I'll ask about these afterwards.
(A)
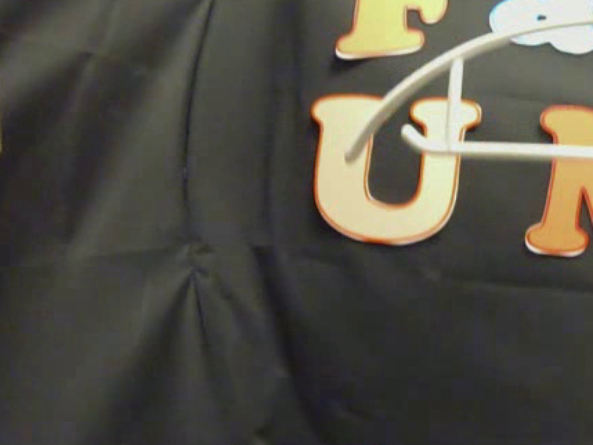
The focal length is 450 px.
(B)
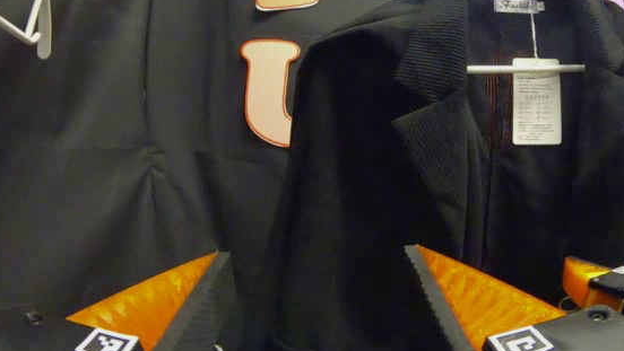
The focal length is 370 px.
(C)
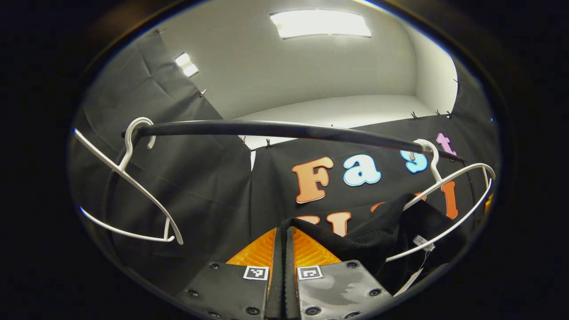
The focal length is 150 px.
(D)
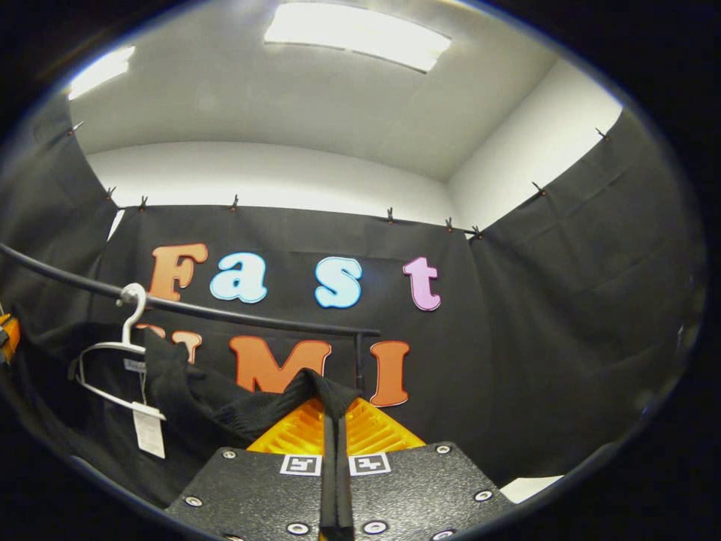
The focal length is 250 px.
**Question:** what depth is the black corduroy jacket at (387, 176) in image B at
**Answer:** 31.4 centimeters

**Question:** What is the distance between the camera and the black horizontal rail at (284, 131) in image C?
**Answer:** 13.7 centimeters

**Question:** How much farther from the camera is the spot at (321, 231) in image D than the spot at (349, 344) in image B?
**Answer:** 72.3 centimeters

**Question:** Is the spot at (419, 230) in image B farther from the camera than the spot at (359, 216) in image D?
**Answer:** no

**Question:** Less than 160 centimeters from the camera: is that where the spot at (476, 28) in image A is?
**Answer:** yes

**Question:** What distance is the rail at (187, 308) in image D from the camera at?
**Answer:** 27.4 centimeters

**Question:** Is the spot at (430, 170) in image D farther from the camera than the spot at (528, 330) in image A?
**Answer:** yes

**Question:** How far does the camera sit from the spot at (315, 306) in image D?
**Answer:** 91.6 centimeters

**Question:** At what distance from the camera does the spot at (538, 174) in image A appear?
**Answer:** 67.9 centimeters

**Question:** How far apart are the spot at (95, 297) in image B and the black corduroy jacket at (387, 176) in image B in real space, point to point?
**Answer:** 76.1 centimeters

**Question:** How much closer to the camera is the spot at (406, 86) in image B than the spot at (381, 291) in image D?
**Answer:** 71.2 centimeters

